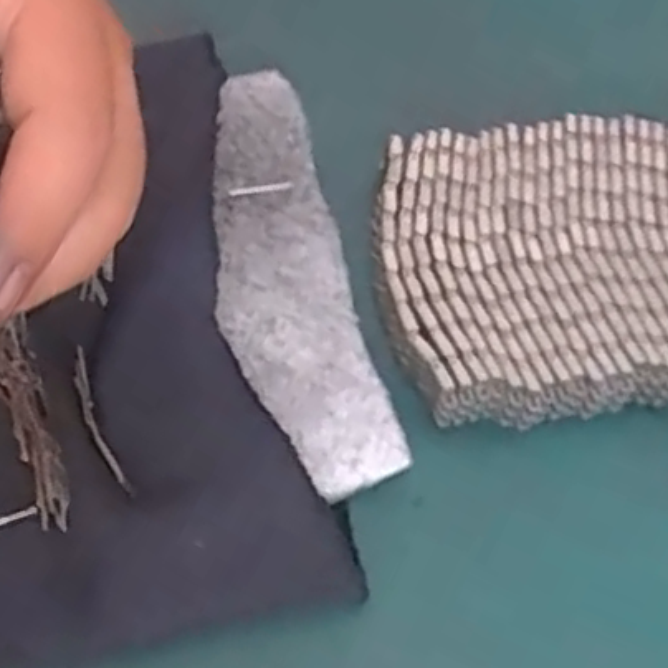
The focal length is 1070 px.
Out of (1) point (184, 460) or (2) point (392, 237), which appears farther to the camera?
(2) point (392, 237)

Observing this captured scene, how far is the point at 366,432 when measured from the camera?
0.937 ft

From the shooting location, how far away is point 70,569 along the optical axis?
0.872 ft

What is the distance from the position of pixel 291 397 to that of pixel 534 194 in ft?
0.308

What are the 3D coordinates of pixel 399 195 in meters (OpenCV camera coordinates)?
(0.019, -0.040, 0.314)

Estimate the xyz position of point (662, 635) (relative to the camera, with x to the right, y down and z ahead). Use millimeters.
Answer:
(86, 79, 276)

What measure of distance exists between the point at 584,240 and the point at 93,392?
0.475ft

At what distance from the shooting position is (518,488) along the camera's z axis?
29.5 centimetres

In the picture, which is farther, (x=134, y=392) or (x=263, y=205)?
(x=263, y=205)

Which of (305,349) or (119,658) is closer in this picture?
(119,658)

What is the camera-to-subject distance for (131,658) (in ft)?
0.858

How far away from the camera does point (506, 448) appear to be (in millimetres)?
300

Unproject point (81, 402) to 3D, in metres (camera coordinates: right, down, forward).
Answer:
(-0.068, 0.018, 0.283)

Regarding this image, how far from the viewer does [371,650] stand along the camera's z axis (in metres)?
0.270

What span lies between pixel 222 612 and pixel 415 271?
0.108 meters

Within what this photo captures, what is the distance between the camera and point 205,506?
27.0 centimetres

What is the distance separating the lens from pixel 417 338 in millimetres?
291

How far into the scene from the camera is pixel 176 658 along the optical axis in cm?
26.3

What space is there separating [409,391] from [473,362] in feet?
0.082

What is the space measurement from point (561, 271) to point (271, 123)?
3.94 inches

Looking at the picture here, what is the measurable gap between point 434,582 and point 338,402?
0.180ft
